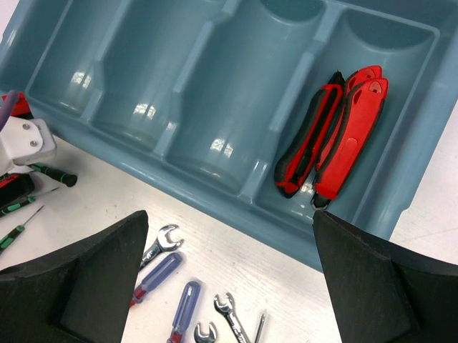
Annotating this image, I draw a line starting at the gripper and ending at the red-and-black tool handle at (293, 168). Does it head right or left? right
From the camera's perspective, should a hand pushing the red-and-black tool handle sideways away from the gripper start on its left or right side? left
